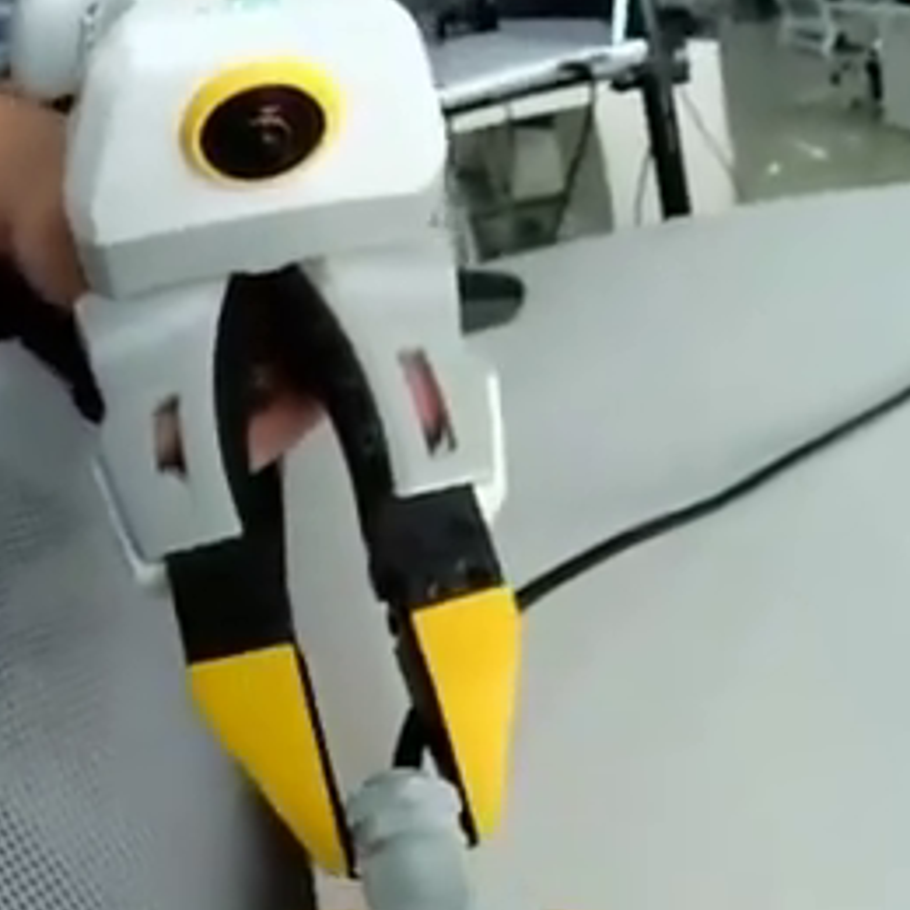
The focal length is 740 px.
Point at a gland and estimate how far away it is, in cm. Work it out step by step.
Location: (411, 845)
Edge pixels: (353, 862), (463, 839)
Apparent size = √((463 − 353)² + (862 − 839)²) = 112 px
Actual size ≈ 2.0 cm
Depth = focal length × actual size ÷ apparent size = 740 × 2.0 ÷ 112 = 13.2 cm
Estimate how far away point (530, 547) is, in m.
0.304
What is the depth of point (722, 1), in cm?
372.0
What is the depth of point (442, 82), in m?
0.465
